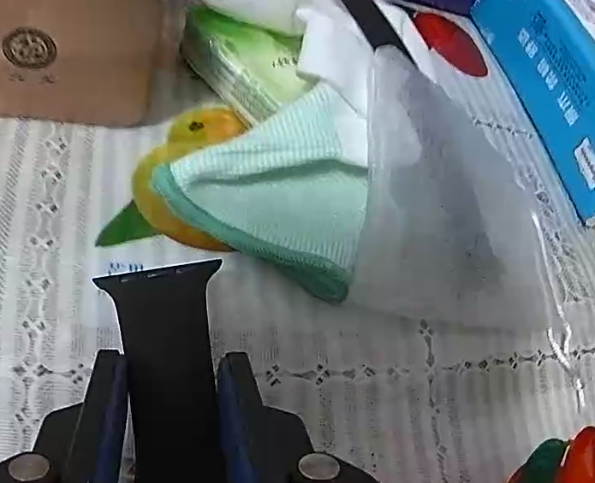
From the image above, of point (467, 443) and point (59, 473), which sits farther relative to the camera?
point (467, 443)

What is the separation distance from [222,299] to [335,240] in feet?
0.12

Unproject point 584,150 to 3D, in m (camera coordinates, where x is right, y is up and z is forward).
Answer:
(0.146, 0.043, 0.233)

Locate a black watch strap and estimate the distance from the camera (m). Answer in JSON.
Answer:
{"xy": [169, 368], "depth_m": 0.125}

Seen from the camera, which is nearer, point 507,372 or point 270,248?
point 270,248

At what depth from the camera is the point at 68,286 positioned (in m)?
0.14

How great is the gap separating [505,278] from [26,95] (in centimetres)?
19.0

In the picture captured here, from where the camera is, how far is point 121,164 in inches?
6.58

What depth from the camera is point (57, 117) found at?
164mm

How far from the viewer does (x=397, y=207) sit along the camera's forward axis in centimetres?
15.7

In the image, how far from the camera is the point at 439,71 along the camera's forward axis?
0.26 m

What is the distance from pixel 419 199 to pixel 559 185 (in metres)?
0.13

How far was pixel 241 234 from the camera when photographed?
6.13 inches

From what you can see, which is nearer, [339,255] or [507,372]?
[339,255]

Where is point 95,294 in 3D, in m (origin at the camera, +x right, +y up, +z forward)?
(-0.057, -0.015, 0.141)

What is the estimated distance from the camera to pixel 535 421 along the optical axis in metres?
0.17

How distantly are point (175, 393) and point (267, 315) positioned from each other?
0.04 meters

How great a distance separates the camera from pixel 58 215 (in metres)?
0.15
